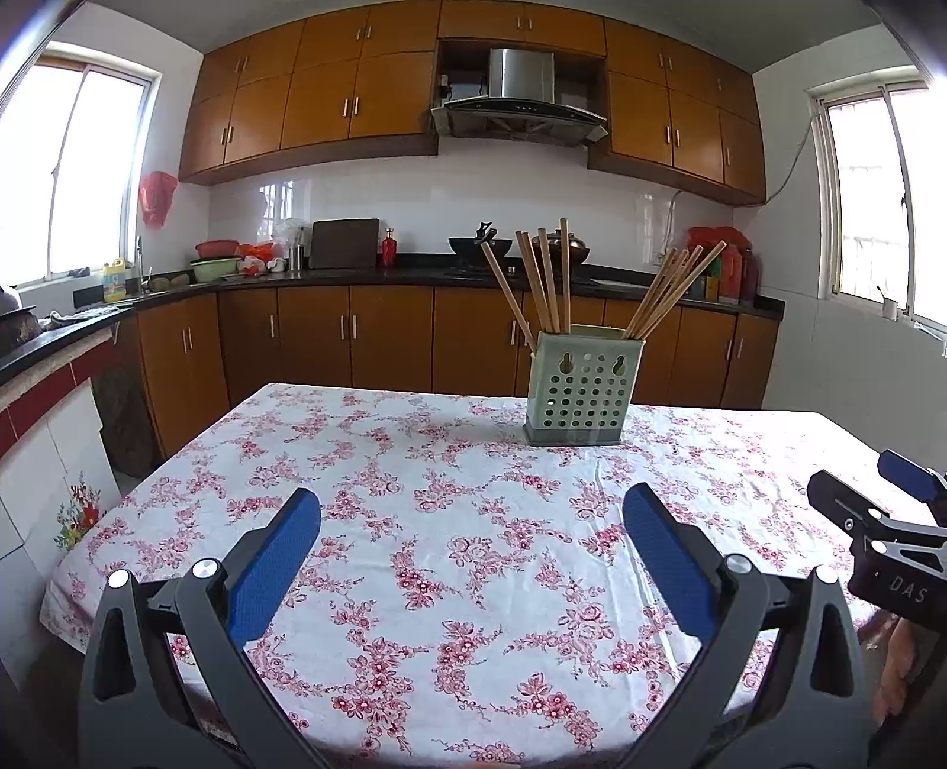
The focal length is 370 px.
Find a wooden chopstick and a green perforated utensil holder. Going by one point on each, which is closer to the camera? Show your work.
Wooden chopstick: at (554, 308), depth ~ 36.6 cm
Green perforated utensil holder: at (583, 372), depth ~ 40.8 cm
Comparison: 36.6 < 40.8
Answer: wooden chopstick
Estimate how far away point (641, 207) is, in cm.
186.3
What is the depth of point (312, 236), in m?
1.858
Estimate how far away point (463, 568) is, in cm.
24.9
